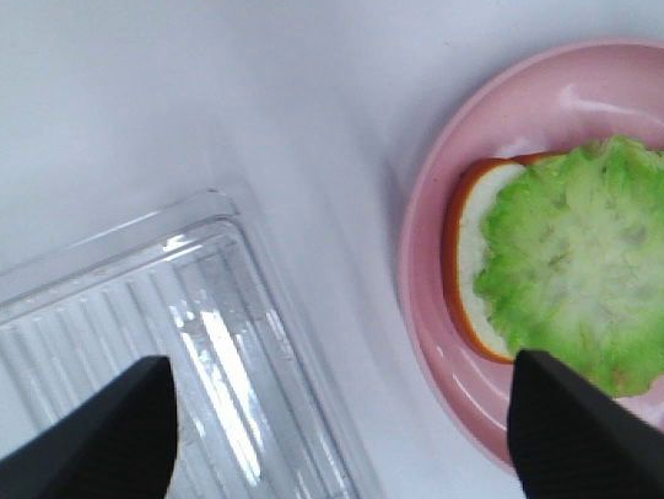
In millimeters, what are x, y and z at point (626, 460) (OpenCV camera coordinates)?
(38, 27, 79)

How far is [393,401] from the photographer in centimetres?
29.9

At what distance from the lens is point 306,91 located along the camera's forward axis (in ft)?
0.933

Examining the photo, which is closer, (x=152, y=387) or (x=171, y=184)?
(x=152, y=387)

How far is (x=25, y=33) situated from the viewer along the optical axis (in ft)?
0.882

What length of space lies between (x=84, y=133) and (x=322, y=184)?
110 millimetres

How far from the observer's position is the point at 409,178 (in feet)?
0.960

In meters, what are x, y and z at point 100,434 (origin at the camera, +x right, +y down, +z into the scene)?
(-0.033, 0.026, 0.088)

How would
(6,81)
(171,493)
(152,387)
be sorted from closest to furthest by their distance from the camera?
(152,387)
(6,81)
(171,493)

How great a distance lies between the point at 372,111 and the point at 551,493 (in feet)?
0.705

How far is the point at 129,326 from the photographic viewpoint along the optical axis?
284 millimetres

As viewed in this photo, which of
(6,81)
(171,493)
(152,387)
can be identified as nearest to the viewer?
(152,387)

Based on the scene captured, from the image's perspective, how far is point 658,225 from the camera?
0.274 metres

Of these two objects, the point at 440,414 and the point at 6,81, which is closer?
the point at 6,81

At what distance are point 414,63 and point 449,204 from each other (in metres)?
0.070

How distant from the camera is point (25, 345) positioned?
0.921 feet

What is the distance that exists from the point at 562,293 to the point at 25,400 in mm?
249

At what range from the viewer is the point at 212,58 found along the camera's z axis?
0.915 feet

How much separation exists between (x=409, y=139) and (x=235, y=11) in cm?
10.0

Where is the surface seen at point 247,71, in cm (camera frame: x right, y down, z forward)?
(-3.9, -8.2, 28.1)

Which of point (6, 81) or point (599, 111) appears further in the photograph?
point (599, 111)

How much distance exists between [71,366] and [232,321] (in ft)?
0.246

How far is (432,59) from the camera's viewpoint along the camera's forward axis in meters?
0.290
